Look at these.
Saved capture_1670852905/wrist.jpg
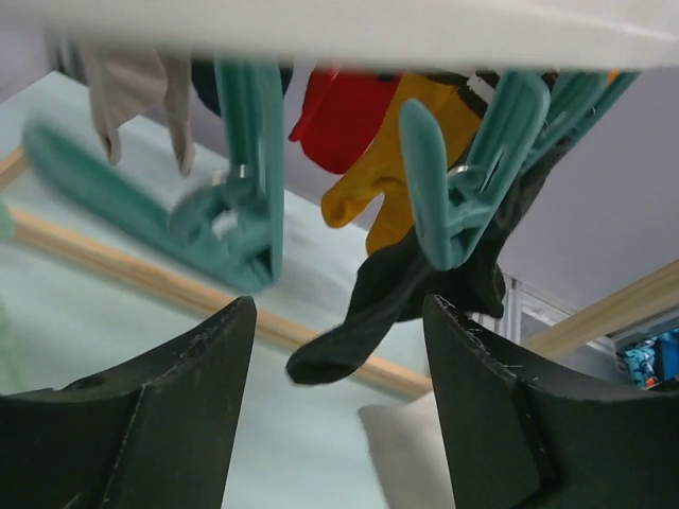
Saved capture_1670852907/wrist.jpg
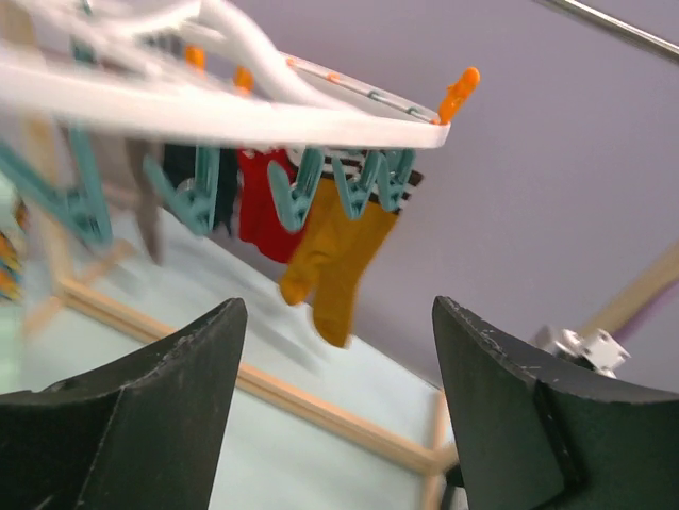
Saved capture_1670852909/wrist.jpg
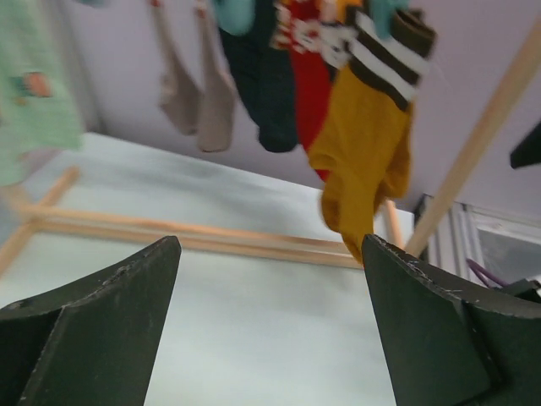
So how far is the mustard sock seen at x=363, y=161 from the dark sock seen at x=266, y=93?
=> 21.4cm or so.
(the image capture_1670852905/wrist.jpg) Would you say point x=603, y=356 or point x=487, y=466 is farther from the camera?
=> Point x=603, y=356 is further.
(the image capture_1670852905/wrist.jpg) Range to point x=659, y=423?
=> Looks like 4.3cm.
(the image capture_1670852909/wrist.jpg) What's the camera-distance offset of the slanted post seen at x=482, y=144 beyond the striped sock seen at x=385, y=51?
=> 9.8cm farther.
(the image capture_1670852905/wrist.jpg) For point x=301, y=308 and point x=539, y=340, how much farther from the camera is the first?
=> 14.2cm.
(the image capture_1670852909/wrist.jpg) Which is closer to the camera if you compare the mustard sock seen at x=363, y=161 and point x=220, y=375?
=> The nearer one is the mustard sock seen at x=363, y=161.
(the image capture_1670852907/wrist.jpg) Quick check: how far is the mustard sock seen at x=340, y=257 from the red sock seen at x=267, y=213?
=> It's about 13.0cm.
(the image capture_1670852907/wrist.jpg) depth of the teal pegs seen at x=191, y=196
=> Maybe 29.7cm.
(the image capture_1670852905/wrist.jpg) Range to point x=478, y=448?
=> It's about 9.1cm away.
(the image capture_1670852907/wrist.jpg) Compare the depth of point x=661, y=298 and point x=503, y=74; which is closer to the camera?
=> Point x=661, y=298.
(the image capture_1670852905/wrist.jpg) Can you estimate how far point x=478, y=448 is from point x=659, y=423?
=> Straight line: 5.3cm.
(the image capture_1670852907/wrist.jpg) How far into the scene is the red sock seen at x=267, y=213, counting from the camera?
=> Somewhere near 58.3cm.
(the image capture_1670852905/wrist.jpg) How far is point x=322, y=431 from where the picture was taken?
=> Approximately 47.4cm.
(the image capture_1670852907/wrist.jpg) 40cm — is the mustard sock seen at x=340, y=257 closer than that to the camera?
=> No
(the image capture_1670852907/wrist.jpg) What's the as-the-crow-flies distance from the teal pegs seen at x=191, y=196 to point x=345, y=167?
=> Around 11.9cm.
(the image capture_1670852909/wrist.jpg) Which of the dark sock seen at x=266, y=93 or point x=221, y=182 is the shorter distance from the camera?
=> That's the dark sock seen at x=266, y=93.
